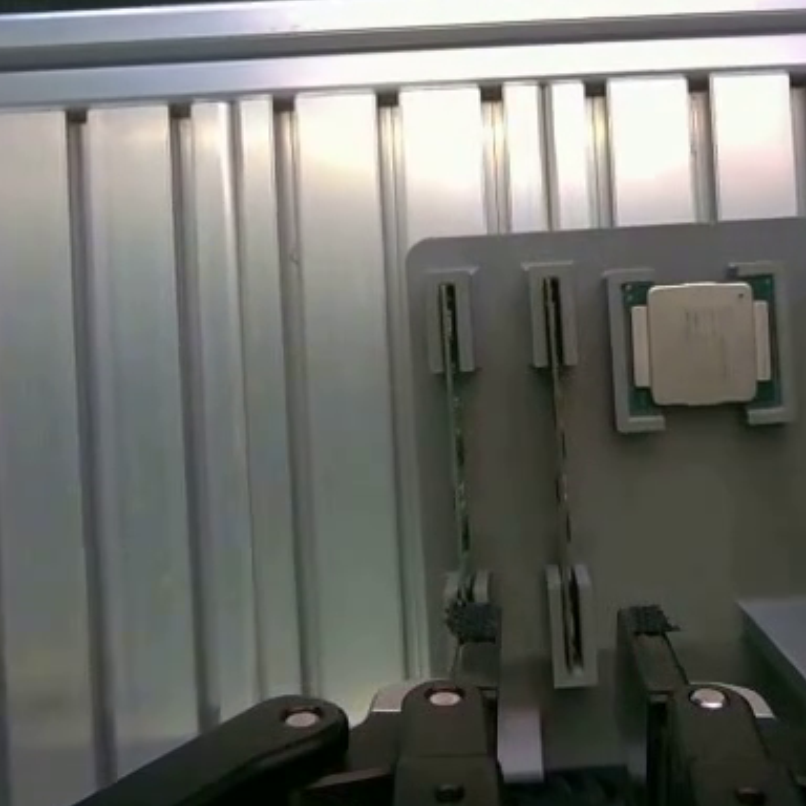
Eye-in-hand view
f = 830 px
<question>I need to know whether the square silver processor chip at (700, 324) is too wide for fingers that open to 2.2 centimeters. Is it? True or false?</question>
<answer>True</answer>
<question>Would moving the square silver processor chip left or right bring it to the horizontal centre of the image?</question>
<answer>Left</answer>
